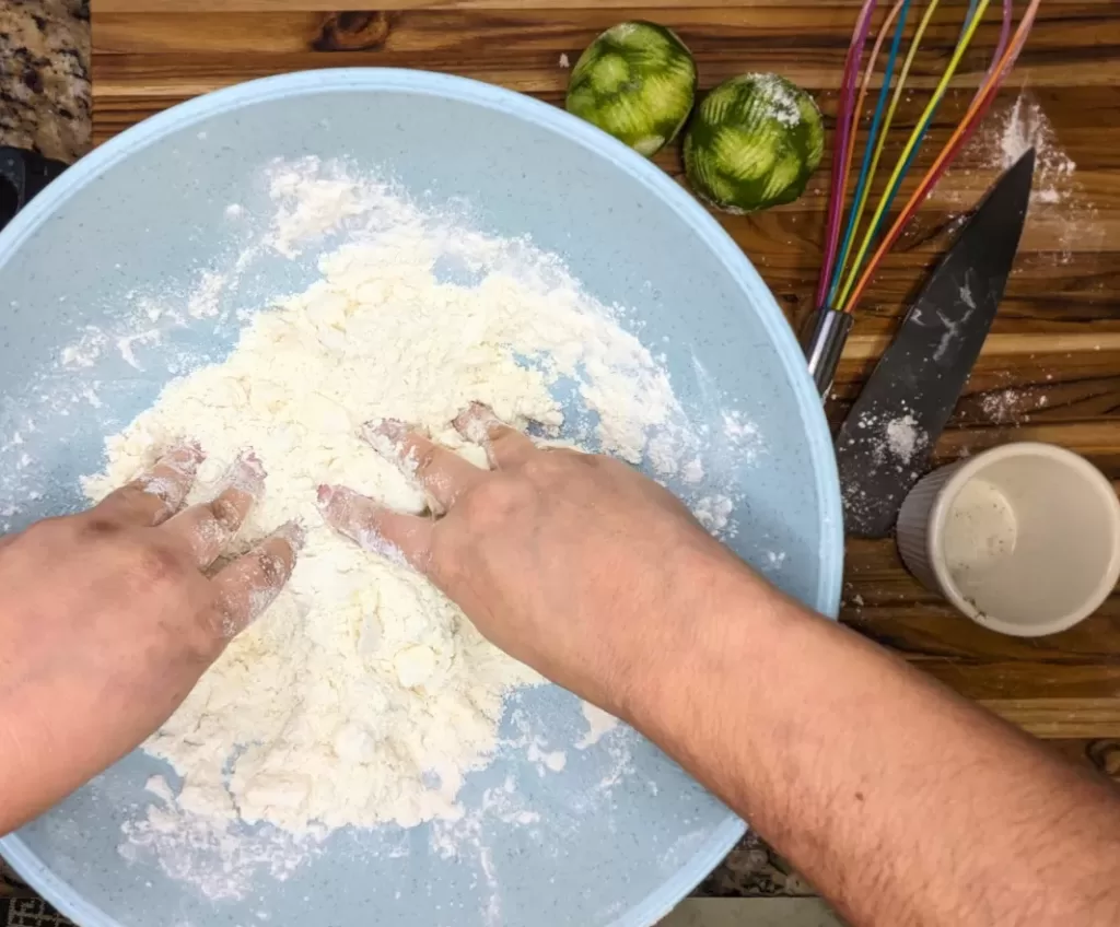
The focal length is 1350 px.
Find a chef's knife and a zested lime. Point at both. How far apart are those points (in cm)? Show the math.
Chef's knife: at (931, 360), depth ≈ 54.9 cm
Zested lime: at (753, 143), depth ≈ 51.2 cm
Difference in the image plane ≈ 11.1 cm
Depth difference = 54.9 - 51.2 = 3.7 cm
Total distance = sqrt(difference in the image plane^2 + depth difference^2) = sqrt(11.1^2 + 3.7^2) = 11.7 cm
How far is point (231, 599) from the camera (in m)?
0.471
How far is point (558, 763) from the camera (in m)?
0.514
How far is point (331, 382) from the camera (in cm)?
49.7
